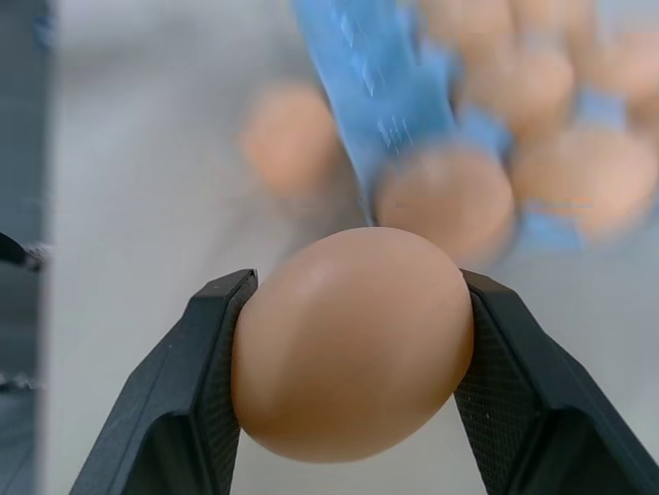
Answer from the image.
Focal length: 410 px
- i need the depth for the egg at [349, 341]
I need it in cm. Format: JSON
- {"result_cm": 7}
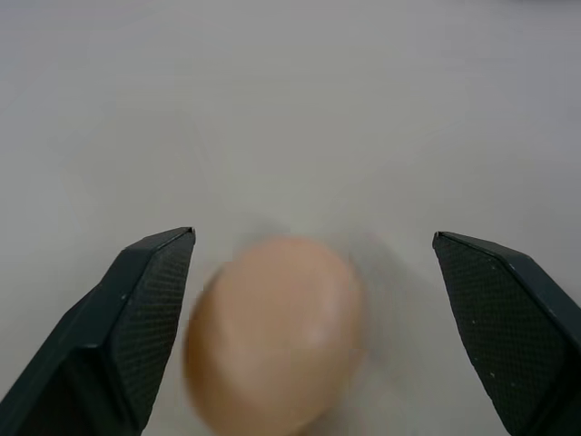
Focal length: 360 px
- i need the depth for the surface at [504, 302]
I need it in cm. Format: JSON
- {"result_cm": 7}
